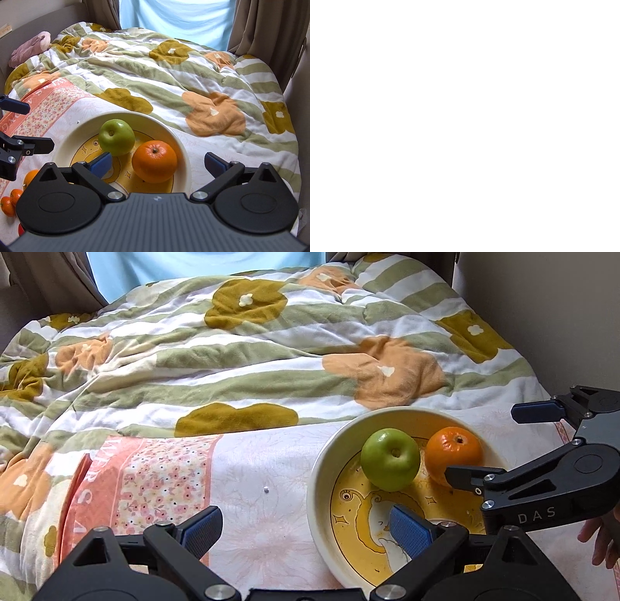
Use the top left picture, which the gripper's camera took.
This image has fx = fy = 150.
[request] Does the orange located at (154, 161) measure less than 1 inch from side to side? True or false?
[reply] false
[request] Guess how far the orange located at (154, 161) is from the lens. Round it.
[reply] 6 inches
